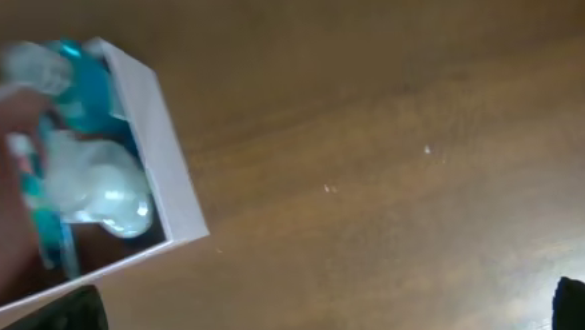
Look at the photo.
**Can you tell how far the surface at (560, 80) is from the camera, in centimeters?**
About 41.4 cm

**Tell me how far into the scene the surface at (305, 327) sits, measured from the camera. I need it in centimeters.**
About 43.3 cm

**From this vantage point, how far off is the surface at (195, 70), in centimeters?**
About 47.5 cm

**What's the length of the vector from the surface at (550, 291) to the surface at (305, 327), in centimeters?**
About 23.7 cm

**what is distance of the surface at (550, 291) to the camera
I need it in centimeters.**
About 40.0 cm

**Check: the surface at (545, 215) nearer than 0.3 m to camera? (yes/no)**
No

